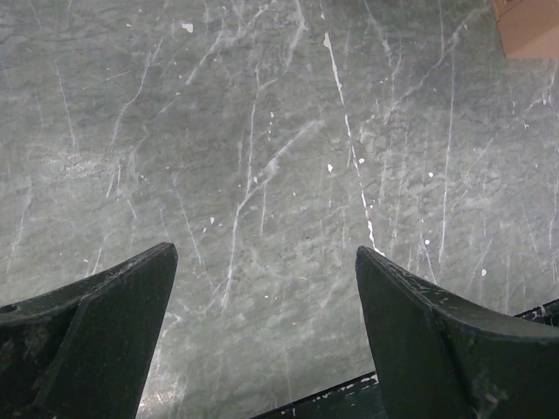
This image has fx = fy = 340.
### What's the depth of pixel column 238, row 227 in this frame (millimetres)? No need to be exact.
The estimated depth of pixel column 238, row 227 from the camera is 374 mm.

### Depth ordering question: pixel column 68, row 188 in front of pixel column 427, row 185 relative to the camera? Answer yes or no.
Yes.

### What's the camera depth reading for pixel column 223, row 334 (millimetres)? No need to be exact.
In camera coordinates, pixel column 223, row 334 has a depth of 354 mm.

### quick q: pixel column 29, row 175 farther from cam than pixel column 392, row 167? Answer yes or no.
No.

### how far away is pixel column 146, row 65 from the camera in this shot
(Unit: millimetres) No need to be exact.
Relative to the camera, pixel column 146, row 65 sits at a depth of 364 mm.

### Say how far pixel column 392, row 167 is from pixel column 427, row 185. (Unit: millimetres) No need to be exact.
A straight line from pixel column 392, row 167 to pixel column 427, row 185 would be 60 mm long.

